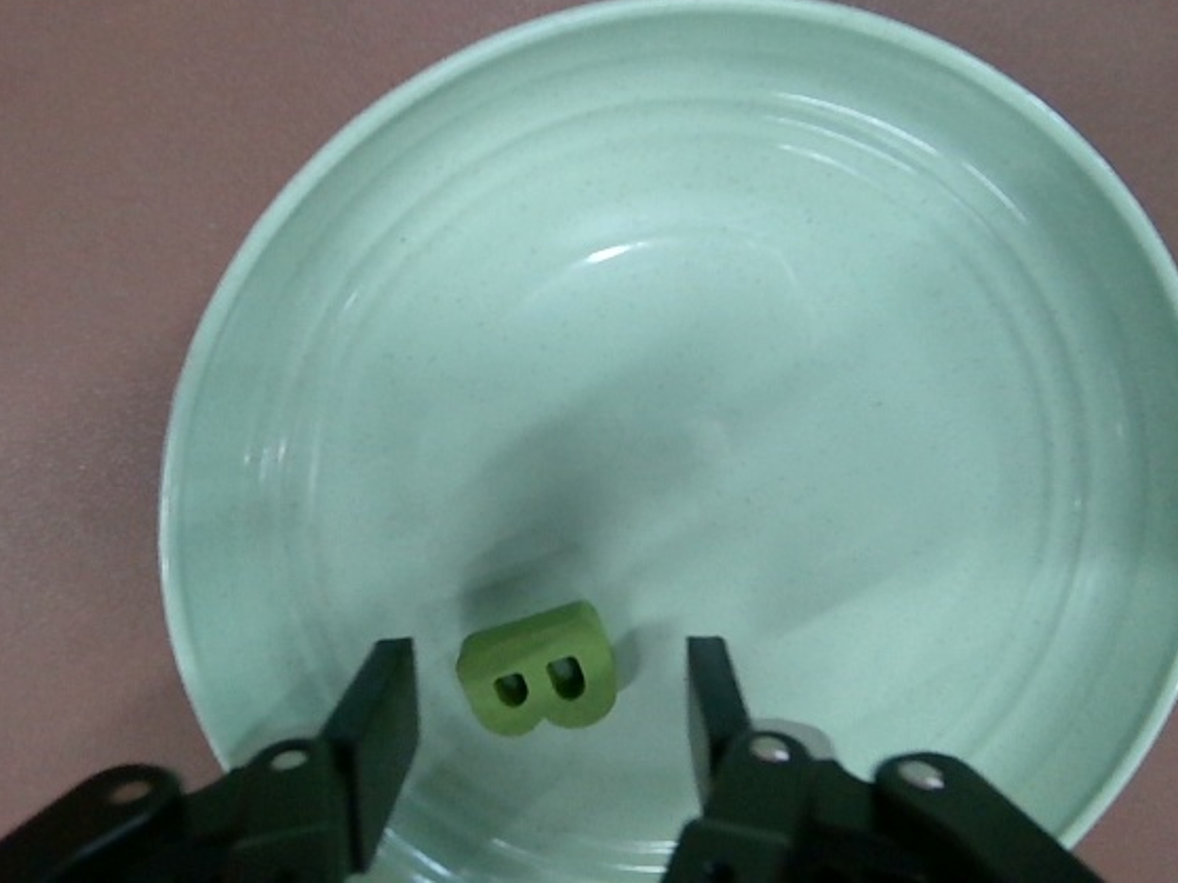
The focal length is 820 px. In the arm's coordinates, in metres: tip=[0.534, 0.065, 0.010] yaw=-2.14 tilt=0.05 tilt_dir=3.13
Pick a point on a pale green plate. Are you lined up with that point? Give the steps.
Pale green plate: at (728, 315)
Spot straight below the gripper: (549, 668)
Offset right in the image ≈ 0.037 m
Offset up in the image ≈ 0.071 m
Image right, in the arm's axes = (cos(yaw), sin(yaw)) = (cos(-2.14), sin(-2.14)) = (-0.539, -0.842)
Image up, in the arm's axes = (-sin(yaw), cos(yaw)) = (0.842, -0.539)
Move = offset right × image right + offset up × image up = 0.037 × (-0.539, -0.842) + 0.071 × (0.842, -0.539) = (0.040, -0.069) m
New position = tip + move = (0.534, 0.065) + (0.040, -0.069) = (0.574, -0.004) m
Distance to move = √(0.040² + (-0.069)²) = 0.080 m
Lined up (within 0.02 m)? 0.080 ≥ 0.02, so no
